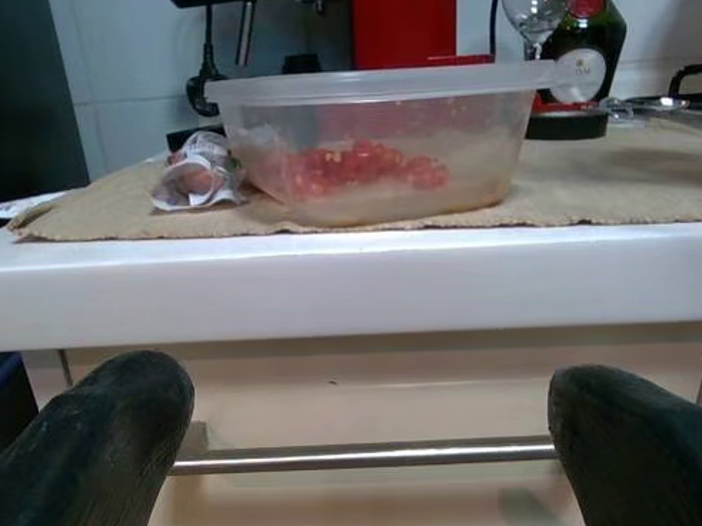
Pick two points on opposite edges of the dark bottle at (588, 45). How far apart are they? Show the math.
Real size ≈ 8.4 cm
Opposite edges: (545, 44), (622, 46)
Size in pixels = √((622 - 545)² + (46 - 44)²) = 77 px
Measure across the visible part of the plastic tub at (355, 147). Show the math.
Real size ≈ 13.5 cm
Opposite edges: (235, 154), (522, 139)
Size in pixels = √((522 - 235)² + (154 - 139)²) = 287 px
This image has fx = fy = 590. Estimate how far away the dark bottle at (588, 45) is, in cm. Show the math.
Distance from the camera = focal length · real size / size in pixels = 590 · 8.4 / 77 = 64.4 cm
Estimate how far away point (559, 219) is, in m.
0.243
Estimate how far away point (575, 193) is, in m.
0.285
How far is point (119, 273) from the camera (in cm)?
23.2
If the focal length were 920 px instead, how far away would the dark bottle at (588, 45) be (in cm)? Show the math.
Distance from the camera = focal length · real size / size in pixels = 920 · 8.4 / 77 = 100.4 cm
